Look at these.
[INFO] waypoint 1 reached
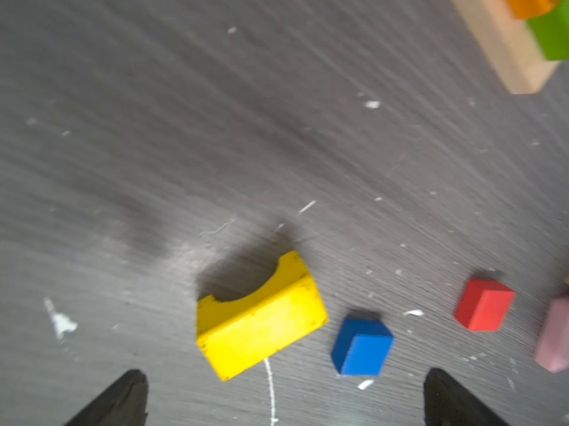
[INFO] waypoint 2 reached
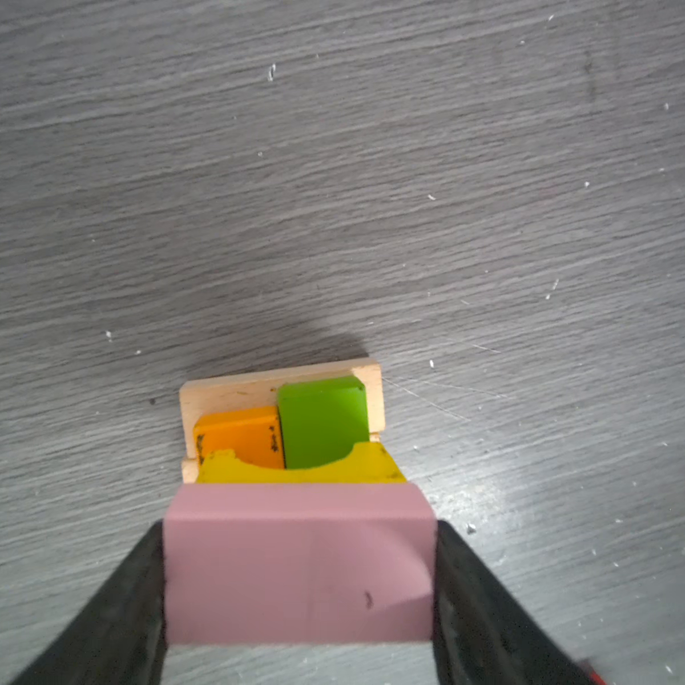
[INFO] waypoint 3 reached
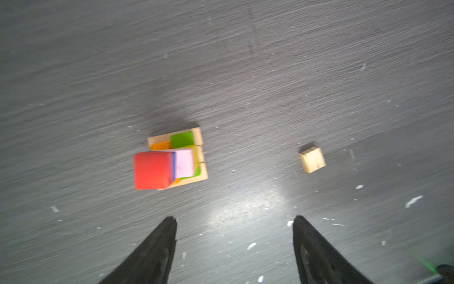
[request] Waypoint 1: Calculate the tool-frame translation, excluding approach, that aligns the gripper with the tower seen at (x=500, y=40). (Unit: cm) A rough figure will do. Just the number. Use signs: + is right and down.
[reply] (11, -10)
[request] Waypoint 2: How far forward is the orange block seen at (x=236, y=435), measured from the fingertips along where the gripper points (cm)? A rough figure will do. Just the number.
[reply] 4
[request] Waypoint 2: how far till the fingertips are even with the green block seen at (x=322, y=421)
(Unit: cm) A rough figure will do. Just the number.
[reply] 4
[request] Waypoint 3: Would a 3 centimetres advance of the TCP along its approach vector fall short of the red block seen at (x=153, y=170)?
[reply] Yes.
